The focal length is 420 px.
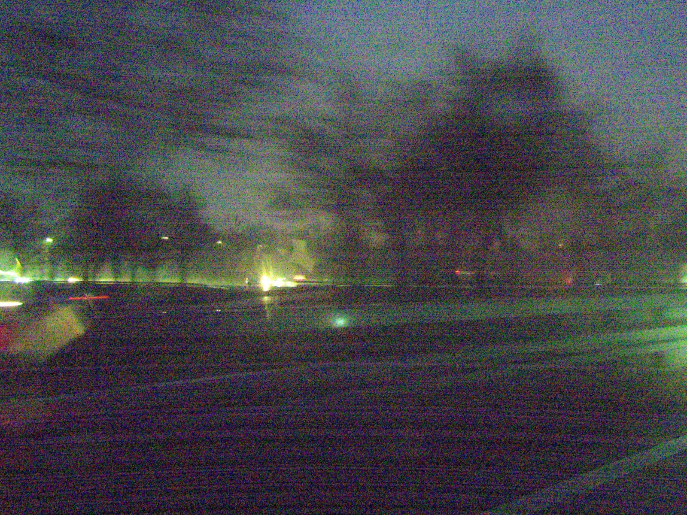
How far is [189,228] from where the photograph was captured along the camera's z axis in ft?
117

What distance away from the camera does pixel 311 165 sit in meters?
15.6

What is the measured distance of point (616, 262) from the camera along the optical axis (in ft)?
55.8

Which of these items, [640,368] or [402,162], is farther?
[402,162]

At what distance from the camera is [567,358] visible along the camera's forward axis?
460 centimetres

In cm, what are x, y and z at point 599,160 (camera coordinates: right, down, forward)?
(936, -342, 1550)

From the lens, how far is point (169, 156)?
706cm

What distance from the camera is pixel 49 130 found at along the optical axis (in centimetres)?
702

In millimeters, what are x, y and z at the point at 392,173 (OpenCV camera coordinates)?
(1390, -2296, 12073)

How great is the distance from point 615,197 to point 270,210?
14066 mm

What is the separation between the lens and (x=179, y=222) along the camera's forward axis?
3517cm

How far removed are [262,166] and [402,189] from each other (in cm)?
442

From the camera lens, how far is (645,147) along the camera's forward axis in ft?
51.4

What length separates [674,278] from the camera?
198ft

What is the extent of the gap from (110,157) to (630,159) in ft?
54.6

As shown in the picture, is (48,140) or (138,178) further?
(48,140)

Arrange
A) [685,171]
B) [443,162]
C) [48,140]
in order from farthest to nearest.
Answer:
[685,171], [443,162], [48,140]

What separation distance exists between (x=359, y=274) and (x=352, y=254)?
0.82 m

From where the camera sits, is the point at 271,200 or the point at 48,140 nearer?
the point at 48,140

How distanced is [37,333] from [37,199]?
10.3ft

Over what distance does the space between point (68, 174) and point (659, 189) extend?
19938 millimetres

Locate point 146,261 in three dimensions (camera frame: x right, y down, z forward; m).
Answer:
(-17.75, 0.35, 37.99)

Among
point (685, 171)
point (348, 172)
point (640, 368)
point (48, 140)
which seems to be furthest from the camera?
point (685, 171)
